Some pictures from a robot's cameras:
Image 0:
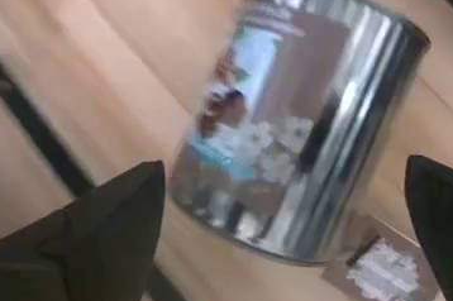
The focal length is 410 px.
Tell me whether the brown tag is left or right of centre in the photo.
Right
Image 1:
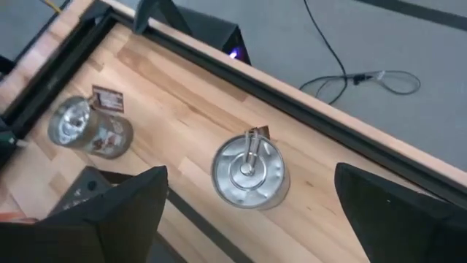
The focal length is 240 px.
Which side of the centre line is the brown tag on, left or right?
Left
